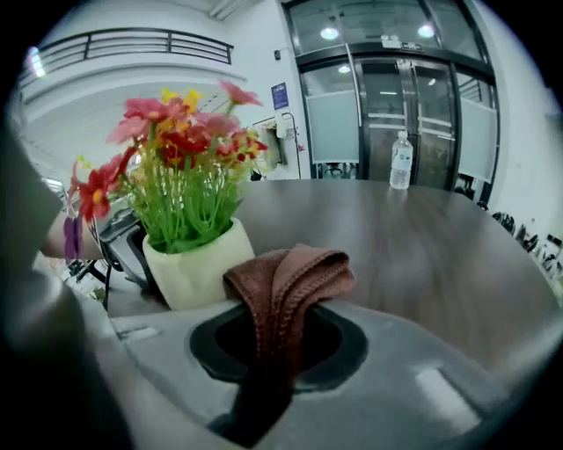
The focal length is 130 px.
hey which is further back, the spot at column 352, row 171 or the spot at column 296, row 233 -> the spot at column 352, row 171
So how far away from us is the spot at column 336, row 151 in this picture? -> 6.8 ft
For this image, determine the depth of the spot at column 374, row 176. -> 6.3 ft
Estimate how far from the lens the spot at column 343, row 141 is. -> 6.3 ft
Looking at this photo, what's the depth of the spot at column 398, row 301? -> 0.3 ft
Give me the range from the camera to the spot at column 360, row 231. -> 0.7 ft
